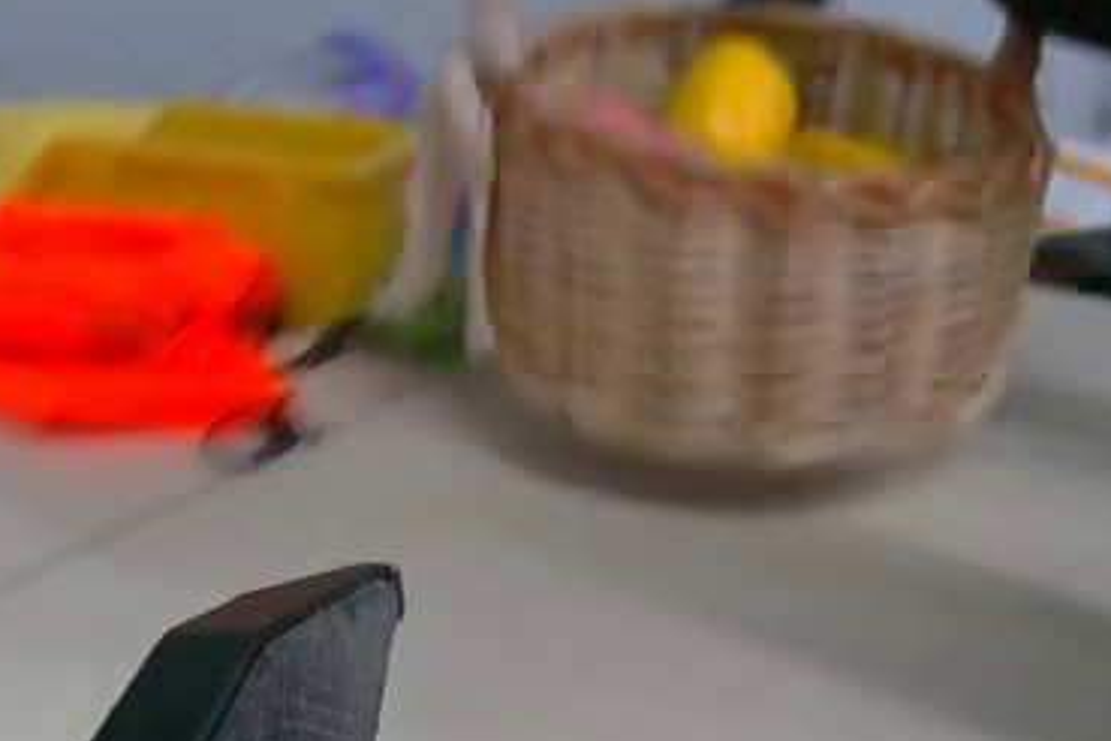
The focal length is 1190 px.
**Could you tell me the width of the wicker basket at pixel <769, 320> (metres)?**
About 0.180 m.

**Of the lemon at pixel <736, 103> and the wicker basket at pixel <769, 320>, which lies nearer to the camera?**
The wicker basket.

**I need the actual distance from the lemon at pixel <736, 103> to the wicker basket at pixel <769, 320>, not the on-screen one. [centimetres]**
About 14.2 cm.

